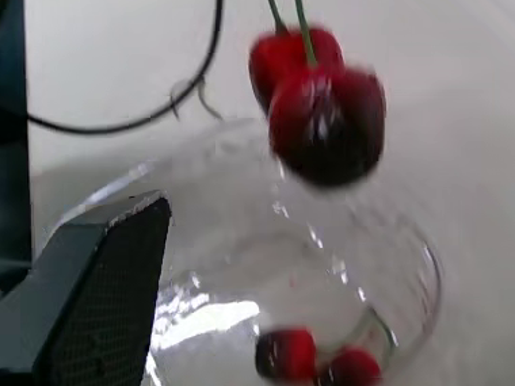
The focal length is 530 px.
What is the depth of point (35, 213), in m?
0.348
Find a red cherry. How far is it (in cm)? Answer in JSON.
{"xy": [285, 354], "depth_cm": 24.6}
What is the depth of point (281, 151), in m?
0.120
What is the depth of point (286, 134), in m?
0.117
